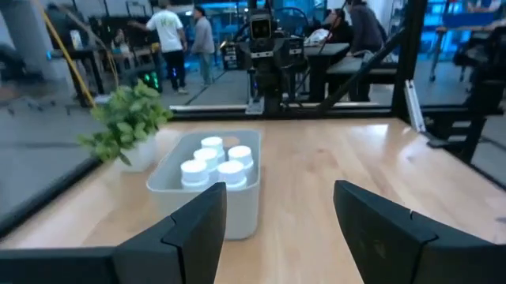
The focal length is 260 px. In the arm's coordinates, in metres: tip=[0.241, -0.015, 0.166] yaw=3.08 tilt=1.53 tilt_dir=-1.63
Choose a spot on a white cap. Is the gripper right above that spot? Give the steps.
White cap: pixel (231, 169)
Spot straight below the gripper: below the picture
Gap right in the picture ≈ -0.048 m
Gap up in the picture ≈ 0.216 m
Picture right, in the arm's axes = (cos(yaw), sin(yaw)) = (cos(3.08), sin(3.08)) = (-0.998, 0.062)
Picture up, in the arm's axes = (-sin(yaw), cos(yaw)) = (-0.062, -0.998)
Move = gap right × picture right + gap up × picture up = -0.048 × (-0.998, 0.062) + 0.216 × (-0.062, -0.998) = (0.035, -0.219) m
Goal = tip + move = (0.241, -0.015) + (0.035, -0.219) = (0.276, -0.234) m
Distance to move = √(0.035² + (-0.219)²) = 0.222 m
Lined up (within 0.02 m)? 0.222 ≥ 0.02, so no
